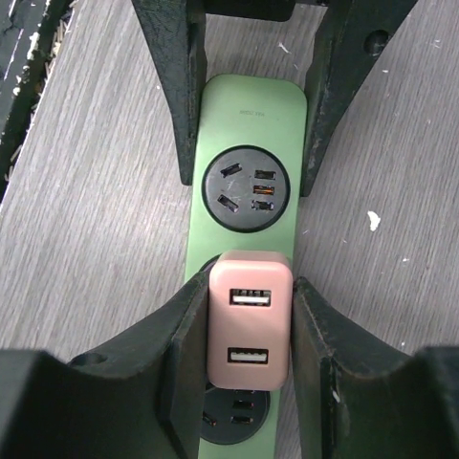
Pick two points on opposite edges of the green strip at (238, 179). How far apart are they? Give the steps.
Real size ≈ 4.4 cm
Opposite edges: (193, 175), (299, 185)
Size in pixels = √((299 − 193)² + (185 − 175)²) = 106 px
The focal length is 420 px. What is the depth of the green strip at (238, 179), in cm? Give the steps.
Depth = focal length × real size ÷ size in pixels = 420 × 4.4 ÷ 106 = 17.4 cm
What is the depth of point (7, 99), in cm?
21.8
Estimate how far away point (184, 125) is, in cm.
16.6
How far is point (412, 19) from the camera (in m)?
0.228
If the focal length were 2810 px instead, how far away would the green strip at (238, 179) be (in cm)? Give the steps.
Depth = focal length × real size ÷ size in pixels = 2810 × 4.4 ÷ 106 = 116.6 cm
